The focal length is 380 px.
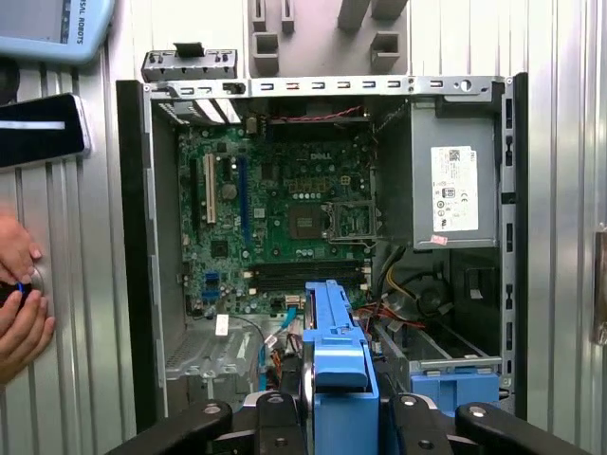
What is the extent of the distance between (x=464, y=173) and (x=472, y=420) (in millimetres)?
284

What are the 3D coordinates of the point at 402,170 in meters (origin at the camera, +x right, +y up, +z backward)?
(0.099, 0.062, -0.373)

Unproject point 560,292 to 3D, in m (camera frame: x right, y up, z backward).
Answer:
(0.358, -0.084, -0.517)

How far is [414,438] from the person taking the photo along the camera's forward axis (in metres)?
0.092

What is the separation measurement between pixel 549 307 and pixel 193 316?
1.594 ft

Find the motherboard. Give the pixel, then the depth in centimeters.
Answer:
[285,199], 48.1 centimeters

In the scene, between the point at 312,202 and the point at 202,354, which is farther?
the point at 312,202

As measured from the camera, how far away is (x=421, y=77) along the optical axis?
325 mm

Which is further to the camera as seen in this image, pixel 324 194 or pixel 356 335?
pixel 324 194

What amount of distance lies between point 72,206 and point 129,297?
24.1 cm

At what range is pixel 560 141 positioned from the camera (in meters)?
0.508

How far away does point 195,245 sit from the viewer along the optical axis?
48.0 centimetres

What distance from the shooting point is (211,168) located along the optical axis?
46.3 cm

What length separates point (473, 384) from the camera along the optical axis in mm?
343

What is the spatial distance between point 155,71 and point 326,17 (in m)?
0.248

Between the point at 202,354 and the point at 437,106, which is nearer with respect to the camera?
the point at 437,106

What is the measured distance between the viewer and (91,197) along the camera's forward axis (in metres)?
0.490

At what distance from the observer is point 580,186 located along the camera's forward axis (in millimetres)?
511
